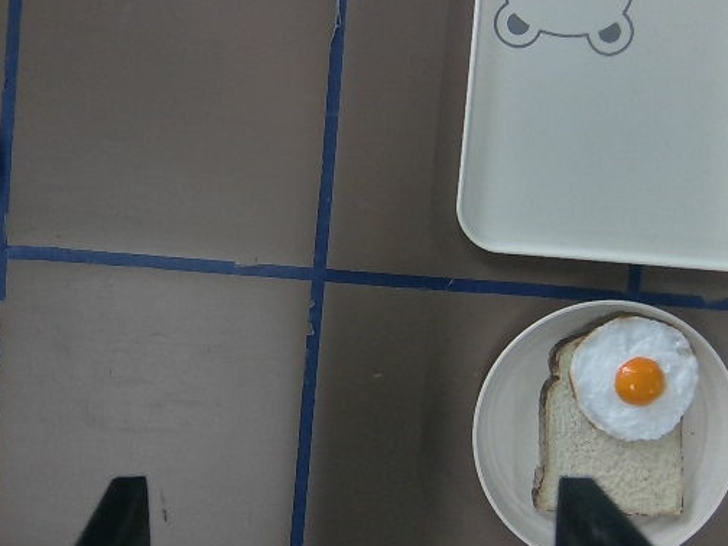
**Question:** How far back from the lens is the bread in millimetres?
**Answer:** Roughly 492mm.

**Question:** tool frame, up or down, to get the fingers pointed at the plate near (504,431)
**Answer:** Down.

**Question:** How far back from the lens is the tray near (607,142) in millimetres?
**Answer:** Roughly 502mm.

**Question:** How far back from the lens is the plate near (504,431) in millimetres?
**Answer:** Roughly 503mm.

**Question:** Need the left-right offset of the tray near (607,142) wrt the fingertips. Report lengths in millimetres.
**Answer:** Right 222mm.

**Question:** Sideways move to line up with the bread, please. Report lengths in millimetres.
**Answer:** Right 242mm.

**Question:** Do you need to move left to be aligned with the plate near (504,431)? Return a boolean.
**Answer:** False

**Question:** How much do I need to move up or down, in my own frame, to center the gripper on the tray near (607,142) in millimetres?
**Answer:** Up 105mm.

